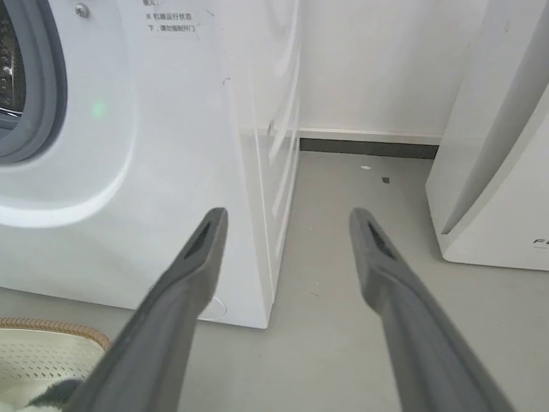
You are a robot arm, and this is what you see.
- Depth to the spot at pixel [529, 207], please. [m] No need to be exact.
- 0.43 m or so.
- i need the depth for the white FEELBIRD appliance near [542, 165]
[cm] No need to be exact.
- Looks like 38 cm.
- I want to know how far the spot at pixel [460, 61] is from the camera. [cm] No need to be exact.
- It's 63 cm away.
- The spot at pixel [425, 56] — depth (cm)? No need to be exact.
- Around 64 cm.
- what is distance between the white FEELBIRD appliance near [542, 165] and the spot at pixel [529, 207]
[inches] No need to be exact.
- 3 in or so.
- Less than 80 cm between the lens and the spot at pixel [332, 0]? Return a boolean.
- true
